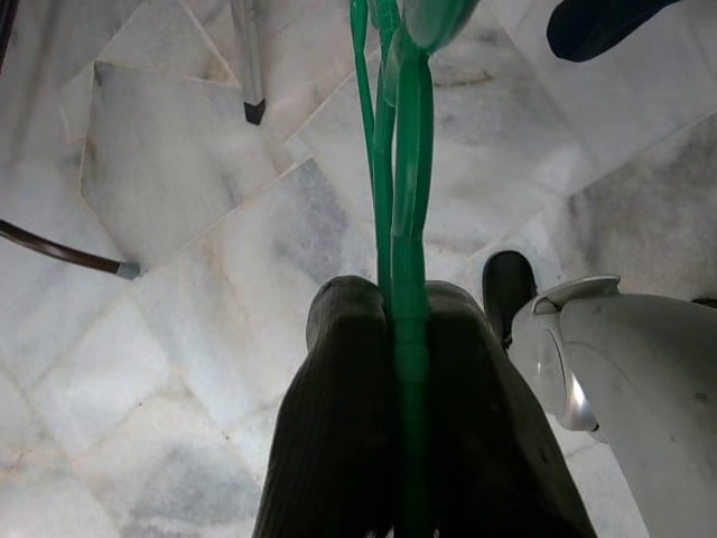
depth of the spot at pixel (531, 114): 61.3 centimetres.
the spot at pixel (422, 202) depth estimate: 7.2 centimetres.
distance from camera to the spot at pixel (610, 430): 21.4 centimetres.
the spot at pixel (221, 311) z distance from camera: 68.8 centimetres.
camera-to-spot at pixel (574, 79) distance: 60.6 centimetres.
camera depth of the spot at pixel (553, 250): 61.5 centimetres.
